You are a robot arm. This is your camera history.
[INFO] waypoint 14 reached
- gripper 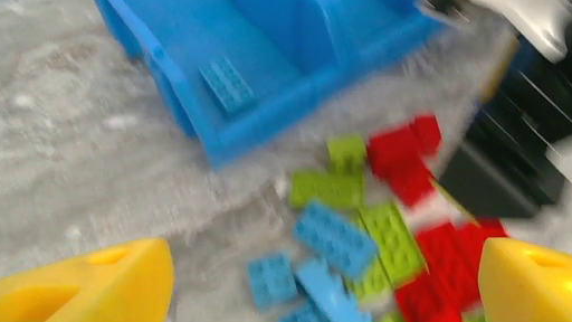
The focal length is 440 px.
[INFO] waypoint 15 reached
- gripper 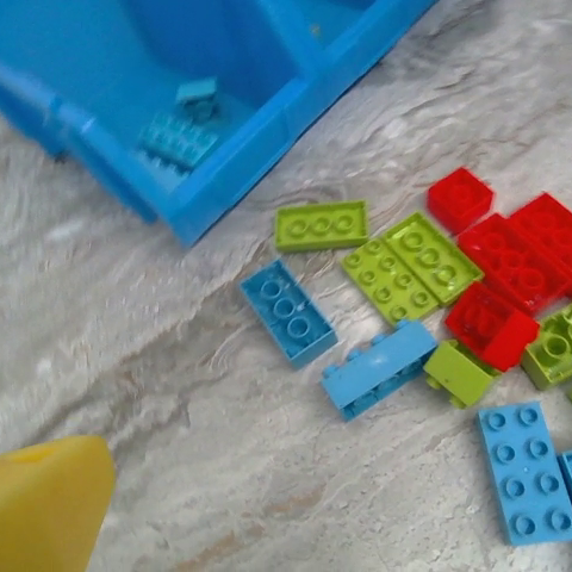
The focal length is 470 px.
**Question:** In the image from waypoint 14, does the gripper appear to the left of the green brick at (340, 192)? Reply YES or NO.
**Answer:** YES.

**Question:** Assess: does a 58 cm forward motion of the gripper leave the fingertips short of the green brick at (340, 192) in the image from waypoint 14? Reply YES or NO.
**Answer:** NO.

